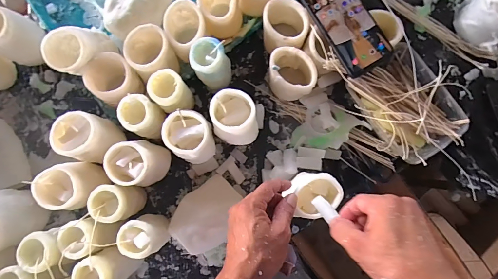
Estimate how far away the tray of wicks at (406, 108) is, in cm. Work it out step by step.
Edge pixels: (395, 45), (461, 141)
True size ~ 17.7 cm
Size in the image = sqrt((461 - 395)**2 + (141 - 45)**2) = 116 px
Focal length ~ 300 px
Depth = focal length * true size / size in the image = 300 * 17.7 / 116 = 45.8 cm
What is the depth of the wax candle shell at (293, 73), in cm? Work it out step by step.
Edge pixels: (290, 46), (290, 101)
True size ~ 8.9 cm
Size in the image = 101 - 46 = 55 px
Depth = focal length * true size / size in the image = 300 * 8.9 / 55 = 48.5 cm
